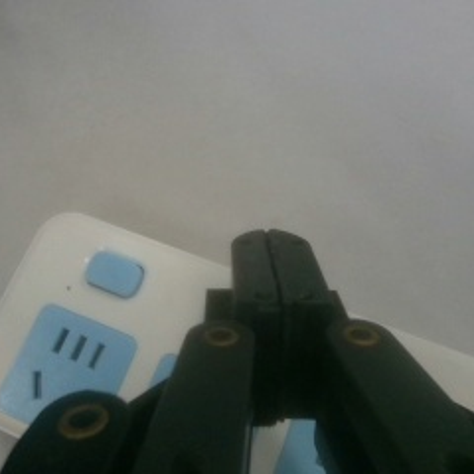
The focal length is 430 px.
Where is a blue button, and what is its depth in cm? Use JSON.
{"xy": [113, 273], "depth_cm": 13.8}
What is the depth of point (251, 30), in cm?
20.6
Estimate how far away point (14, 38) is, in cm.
21.0
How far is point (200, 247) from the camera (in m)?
0.17
